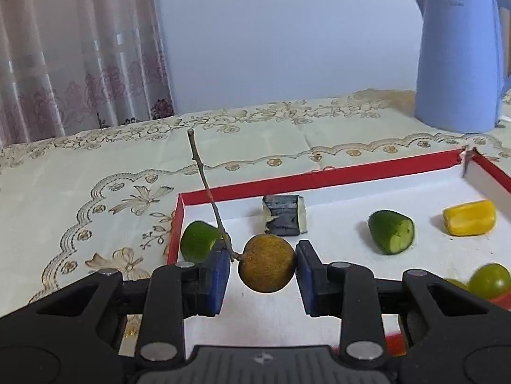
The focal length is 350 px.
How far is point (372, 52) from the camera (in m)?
1.117
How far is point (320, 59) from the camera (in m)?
1.176
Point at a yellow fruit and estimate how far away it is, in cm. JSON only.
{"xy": [266, 261], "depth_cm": 13.4}
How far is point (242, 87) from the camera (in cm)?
129.4
